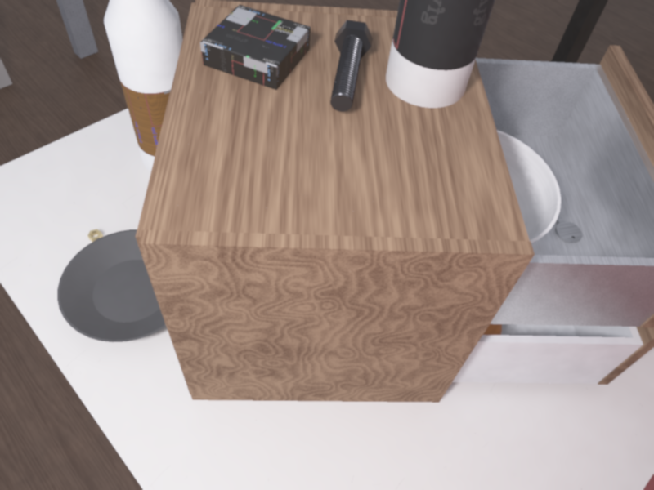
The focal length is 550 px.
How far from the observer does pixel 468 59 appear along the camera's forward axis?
467mm

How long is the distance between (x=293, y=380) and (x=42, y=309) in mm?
338

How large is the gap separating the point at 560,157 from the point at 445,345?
31.2 cm

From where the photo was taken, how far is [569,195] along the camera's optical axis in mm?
640

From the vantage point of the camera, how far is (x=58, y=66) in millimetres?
2424

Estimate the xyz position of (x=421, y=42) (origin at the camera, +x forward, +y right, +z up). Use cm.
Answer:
(45.1, 7.8, 16.7)

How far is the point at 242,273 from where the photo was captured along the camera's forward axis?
417 mm

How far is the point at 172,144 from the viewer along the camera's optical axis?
1.466 ft

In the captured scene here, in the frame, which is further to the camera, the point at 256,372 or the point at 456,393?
the point at 456,393

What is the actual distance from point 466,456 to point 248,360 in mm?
271

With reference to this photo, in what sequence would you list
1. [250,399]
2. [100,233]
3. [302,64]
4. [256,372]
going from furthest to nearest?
[100,233] > [250,399] > [256,372] > [302,64]

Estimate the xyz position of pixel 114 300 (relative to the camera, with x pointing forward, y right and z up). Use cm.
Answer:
(69.0, -26.8, -7.0)

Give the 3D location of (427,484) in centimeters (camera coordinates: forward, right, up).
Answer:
(58.9, 10.8, -25.8)

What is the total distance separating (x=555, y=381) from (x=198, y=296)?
0.448 m

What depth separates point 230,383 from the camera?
1.930 feet

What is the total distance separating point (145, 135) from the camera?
763 millimetres

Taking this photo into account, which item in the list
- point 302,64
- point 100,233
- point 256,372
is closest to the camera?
point 302,64

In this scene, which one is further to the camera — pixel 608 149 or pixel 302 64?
pixel 608 149

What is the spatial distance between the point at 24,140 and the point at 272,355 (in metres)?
2.032

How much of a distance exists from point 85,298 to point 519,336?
0.516 m

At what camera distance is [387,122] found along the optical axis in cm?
48.1

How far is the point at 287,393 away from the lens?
61.3 centimetres
